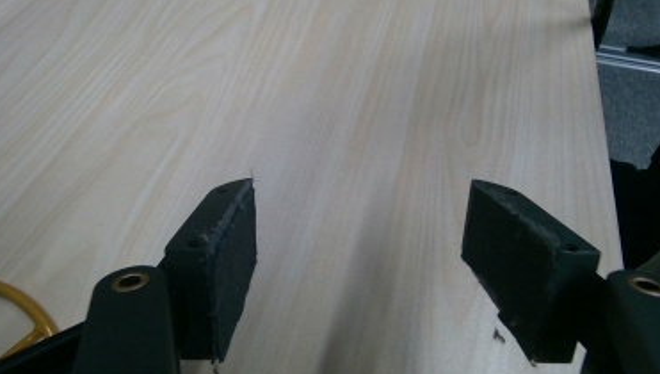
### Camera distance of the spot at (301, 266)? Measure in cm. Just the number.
17.6

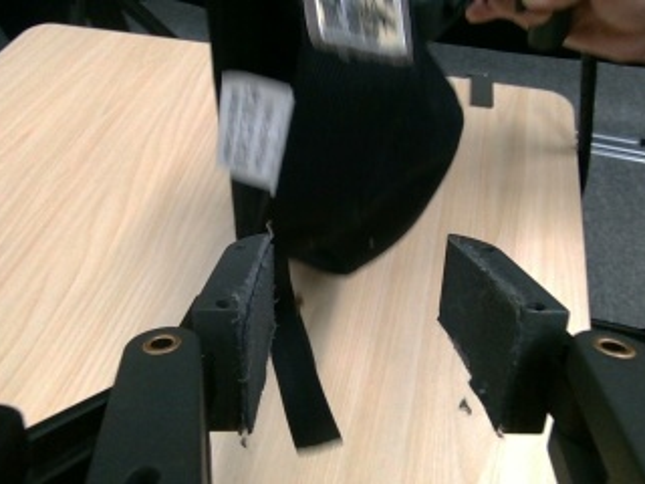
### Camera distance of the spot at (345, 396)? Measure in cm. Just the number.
26.5

